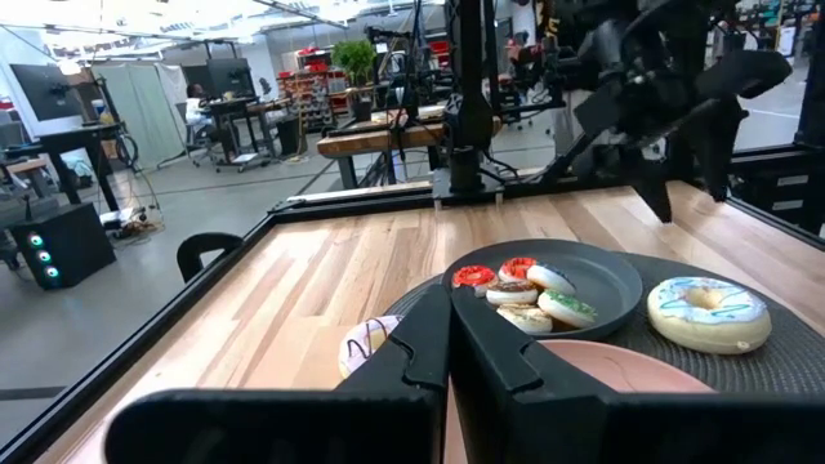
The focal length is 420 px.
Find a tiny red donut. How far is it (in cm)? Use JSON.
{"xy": [471, 276], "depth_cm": 45.6}
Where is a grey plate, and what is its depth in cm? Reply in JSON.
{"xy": [606, 279], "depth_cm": 44.5}
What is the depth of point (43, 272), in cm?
288.4
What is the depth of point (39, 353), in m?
2.158
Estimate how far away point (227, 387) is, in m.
0.372
